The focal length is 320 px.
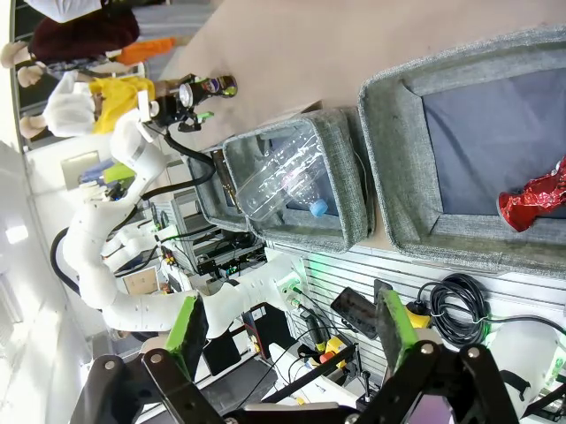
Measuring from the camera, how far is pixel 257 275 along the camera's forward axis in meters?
1.023

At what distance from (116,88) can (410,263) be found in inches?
91.67

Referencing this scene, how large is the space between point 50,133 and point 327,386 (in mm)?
6346

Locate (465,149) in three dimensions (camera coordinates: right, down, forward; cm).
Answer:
(22.5, -8.4, 34.4)

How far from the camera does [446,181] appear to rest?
382 millimetres

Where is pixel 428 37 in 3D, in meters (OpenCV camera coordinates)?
(0.183, -0.227, 0.328)

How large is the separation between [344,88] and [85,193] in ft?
19.313

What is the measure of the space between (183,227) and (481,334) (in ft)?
6.916

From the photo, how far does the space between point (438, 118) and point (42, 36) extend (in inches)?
77.27

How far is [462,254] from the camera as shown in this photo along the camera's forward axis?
1.070 feet

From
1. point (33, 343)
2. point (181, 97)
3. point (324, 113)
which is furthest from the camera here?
point (33, 343)

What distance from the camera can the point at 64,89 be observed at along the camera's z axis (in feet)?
6.244

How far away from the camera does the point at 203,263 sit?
2559 mm

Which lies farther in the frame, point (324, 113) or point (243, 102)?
point (243, 102)

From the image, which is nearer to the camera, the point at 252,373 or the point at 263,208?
the point at 263,208

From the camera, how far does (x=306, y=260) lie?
101.2 cm

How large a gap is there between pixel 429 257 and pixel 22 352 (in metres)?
3.418

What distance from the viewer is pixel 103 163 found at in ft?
17.483

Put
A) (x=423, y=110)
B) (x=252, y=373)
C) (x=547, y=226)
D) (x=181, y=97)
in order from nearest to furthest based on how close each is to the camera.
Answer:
(x=547, y=226) → (x=423, y=110) → (x=181, y=97) → (x=252, y=373)

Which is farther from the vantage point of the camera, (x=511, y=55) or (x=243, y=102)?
(x=243, y=102)

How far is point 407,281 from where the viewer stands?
0.688 meters

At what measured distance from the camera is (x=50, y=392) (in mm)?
2389

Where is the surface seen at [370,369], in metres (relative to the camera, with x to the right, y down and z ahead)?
(0.267, 0.461, 0.869)
